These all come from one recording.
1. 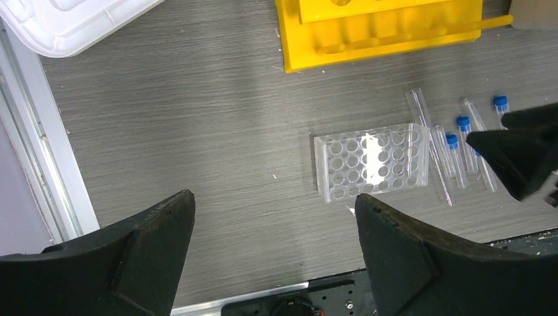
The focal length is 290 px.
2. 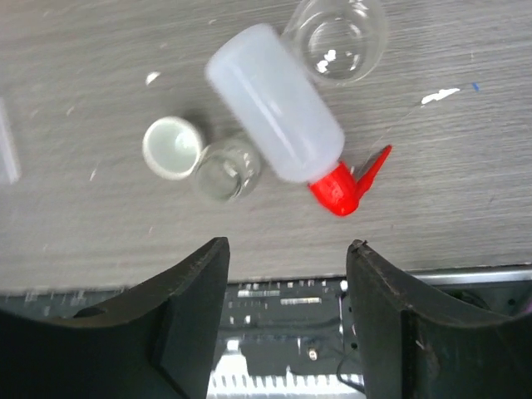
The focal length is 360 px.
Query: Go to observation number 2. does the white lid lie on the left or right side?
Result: left
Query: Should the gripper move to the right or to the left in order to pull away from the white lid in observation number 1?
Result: right
